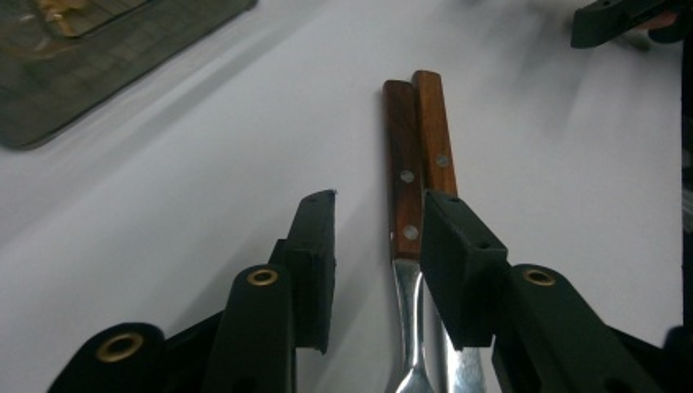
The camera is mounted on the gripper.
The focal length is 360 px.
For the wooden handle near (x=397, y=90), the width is 14 millimeters.
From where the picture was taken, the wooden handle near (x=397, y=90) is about 181 millimeters away.
